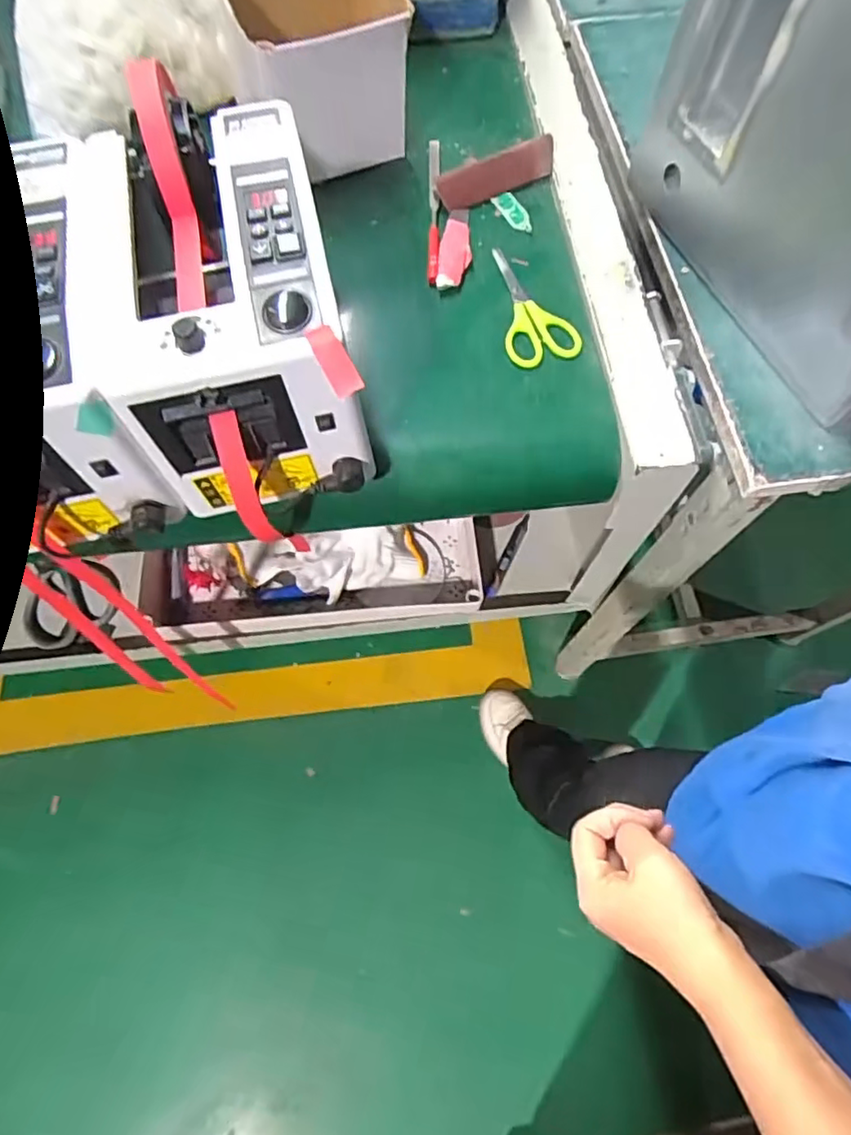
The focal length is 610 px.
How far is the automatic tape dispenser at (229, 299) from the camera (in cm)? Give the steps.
Edge pixels: (143, 58), (266, 541)
Real size across the line of sight ≈ 32.5 cm
Size in the image = √((266 - 143)² + (541 - 58)²) = 498 px
Distance from the camera = focal length · real size / size in the image = 610 · 32.5 / 498 = 39.8 cm
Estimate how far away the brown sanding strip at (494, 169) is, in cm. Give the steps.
Edge pixels: (436, 197), (553, 152)
Real size across the line of sight ≈ 11.4 cm
Size in the image = √((553 - 436)² + (197 - 152)²) = 125 px
Distance from the camera = focal length · real size / size in the image = 610 · 11.4 / 125 = 55.6 cm
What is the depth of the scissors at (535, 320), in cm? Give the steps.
Edge pixels: (492, 255), (582, 348)
Real size across the line of sight ≈ 10.9 cm
Size in the image = √((582 - 492)² + (348 - 255)²) = 129 px
Distance from the camera = focal length · real size / size in the image = 610 · 10.9 / 129 = 51.5 cm
